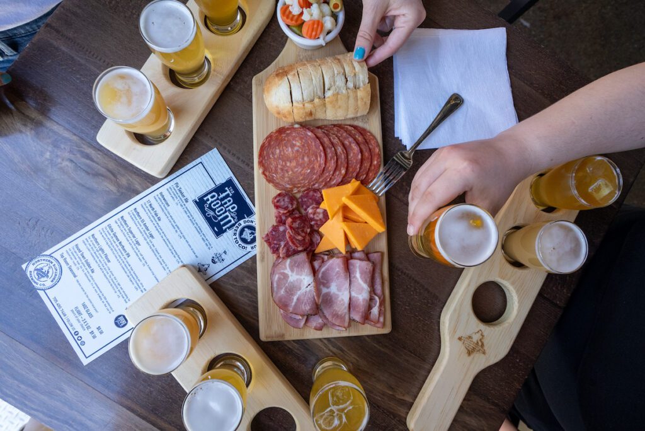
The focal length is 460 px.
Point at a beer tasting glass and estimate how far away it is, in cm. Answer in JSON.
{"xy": [579, 184], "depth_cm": 54.0}
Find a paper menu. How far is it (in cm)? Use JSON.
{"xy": [144, 252], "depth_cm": 58.0}
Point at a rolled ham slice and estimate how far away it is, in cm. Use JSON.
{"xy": [333, 292], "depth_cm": 57.6}
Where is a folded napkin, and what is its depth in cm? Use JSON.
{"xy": [451, 75], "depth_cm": 60.0}
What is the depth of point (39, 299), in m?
0.567
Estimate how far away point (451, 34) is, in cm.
60.0
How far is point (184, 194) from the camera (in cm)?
58.7
